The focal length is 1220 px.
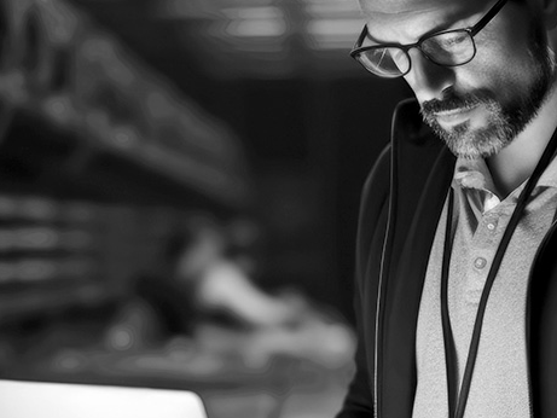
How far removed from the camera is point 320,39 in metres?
10.2

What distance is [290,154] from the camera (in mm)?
12142

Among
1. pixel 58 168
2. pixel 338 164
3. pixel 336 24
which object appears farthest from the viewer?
pixel 338 164

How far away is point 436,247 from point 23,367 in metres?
3.07

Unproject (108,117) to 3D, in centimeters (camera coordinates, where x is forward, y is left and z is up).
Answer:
(580, 81, 43)

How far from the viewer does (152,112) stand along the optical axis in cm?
763

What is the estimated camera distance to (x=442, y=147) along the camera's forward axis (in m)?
1.71

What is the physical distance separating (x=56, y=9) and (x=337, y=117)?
754 cm

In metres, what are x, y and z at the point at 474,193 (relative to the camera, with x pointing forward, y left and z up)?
(1.68, -0.27, 0.02)

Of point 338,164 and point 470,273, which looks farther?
point 338,164

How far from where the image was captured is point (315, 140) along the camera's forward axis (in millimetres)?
11662

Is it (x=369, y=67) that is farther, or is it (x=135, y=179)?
(x=135, y=179)

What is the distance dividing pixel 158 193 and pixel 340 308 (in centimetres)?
187

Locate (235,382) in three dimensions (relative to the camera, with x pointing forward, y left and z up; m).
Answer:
(4.10, 0.15, -0.59)

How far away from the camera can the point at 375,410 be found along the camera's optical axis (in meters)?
1.70

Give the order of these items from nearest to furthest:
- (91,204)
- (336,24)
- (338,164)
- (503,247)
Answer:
(503,247), (91,204), (336,24), (338,164)

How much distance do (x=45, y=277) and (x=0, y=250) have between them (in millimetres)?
872

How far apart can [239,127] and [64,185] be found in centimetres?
605

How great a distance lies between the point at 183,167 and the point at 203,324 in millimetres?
2865

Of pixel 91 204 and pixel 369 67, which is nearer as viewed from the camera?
pixel 369 67

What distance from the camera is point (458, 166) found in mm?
1670

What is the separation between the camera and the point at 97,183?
725 cm

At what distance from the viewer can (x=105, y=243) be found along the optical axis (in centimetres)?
807
